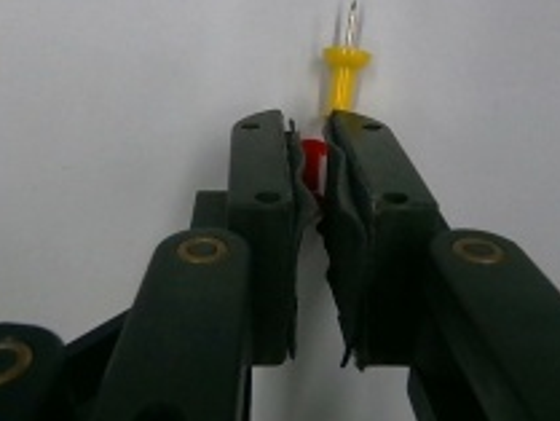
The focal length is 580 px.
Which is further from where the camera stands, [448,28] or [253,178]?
[448,28]

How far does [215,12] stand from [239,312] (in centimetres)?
7.3

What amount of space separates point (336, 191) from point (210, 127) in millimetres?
34

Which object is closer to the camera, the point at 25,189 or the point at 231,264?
the point at 231,264

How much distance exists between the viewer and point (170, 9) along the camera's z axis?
110 millimetres

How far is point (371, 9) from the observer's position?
0.113m

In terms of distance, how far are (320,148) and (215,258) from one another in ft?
0.146

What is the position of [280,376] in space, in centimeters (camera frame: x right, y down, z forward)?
(0.0, 3.1, 11.2)

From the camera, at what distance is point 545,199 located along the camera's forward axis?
0.117 metres

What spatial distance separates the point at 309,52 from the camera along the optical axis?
11.2 centimetres

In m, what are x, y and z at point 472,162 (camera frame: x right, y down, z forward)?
(0.038, -0.010, 0.115)

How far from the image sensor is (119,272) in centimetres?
10.9

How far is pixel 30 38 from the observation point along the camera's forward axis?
0.107 meters

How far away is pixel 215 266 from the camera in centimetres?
6.3

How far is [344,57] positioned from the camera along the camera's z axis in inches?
4.16

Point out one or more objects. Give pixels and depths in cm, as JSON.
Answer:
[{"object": "yellow pushpin", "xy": [344, 63], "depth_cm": 10.6}, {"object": "small red pushpin", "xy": [312, 162], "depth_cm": 10.0}]

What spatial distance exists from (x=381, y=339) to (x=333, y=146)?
31mm

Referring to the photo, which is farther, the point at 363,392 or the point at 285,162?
the point at 363,392
